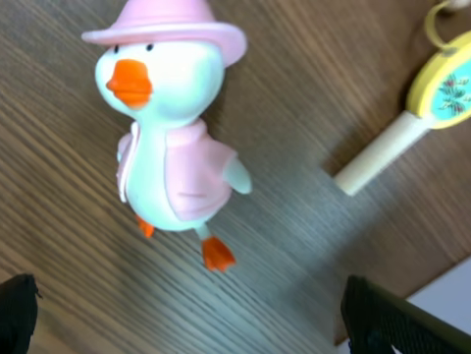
[request] does the tool need to go right to center on the yellow disc at pixel [458, 84]
Yes or no?
[reply] yes
[request] Does the direction the gripper faces take it within 50 millimeters of the pale wooden handle at pixel [410, 127]? Yes or no?
[reply] no
[request] Does pointing the jaws straight at the yellow disc at pixel [458, 84] require an upward or a downward shift in the gripper camera image?
[reply] up
